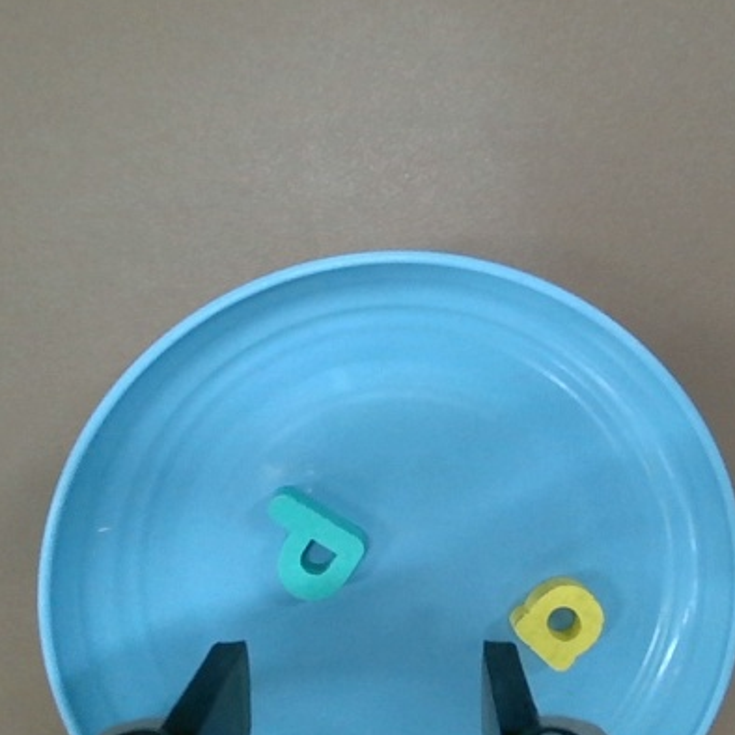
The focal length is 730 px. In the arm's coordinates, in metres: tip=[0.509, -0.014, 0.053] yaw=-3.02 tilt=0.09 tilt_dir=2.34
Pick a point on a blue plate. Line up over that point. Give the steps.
Blue plate: pixel (181, 435)
Spot straight below the gripper: (364, 581)
Gap right in the picture ≈ -0.051 m
Gap up in the picture ≈ 0.047 m
Picture right, in the arm's axes = (cos(yaw), sin(yaw)) = (cos(-3.02), sin(-3.02)) = (-0.993, -0.121)
Picture up, in the arm's axes = (-sin(yaw), cos(yaw)) = (0.121, -0.993)
Move = gap right · picture right + gap up · picture up = -0.051 · (-0.993, -0.121) + 0.047 · (0.121, -0.993) = (0.056, -0.040) m
Target = tip + move = (0.509, -0.014) + (0.056, -0.040) = (0.565, -0.054) m
Distance to move = √(0.056² + (-0.040)²) = 0.069 m
Lined up before moving (within 0.02 m)? 0.069 ≥ 0.02, so no
